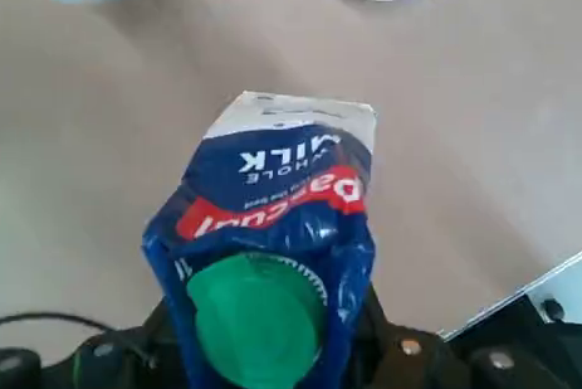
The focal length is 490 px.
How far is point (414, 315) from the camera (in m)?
0.675
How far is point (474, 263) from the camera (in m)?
0.648
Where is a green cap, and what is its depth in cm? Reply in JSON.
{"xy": [259, 306], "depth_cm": 9.7}
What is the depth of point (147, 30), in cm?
52.3
